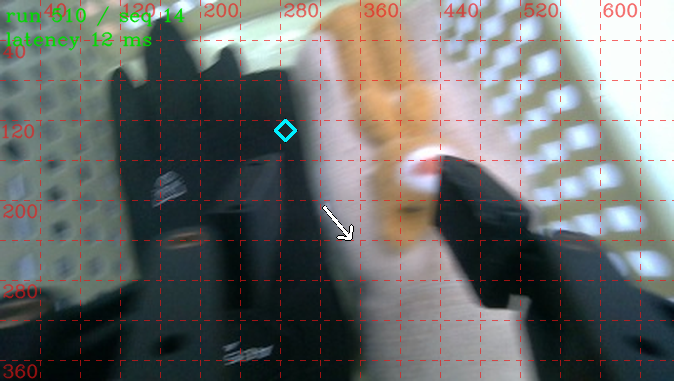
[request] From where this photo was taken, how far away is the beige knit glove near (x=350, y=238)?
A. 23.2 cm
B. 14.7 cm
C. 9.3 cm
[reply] B
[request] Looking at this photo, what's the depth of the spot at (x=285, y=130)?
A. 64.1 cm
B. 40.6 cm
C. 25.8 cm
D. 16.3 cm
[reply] D
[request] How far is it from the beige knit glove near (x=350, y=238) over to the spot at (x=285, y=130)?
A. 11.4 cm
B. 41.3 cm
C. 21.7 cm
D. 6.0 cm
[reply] D
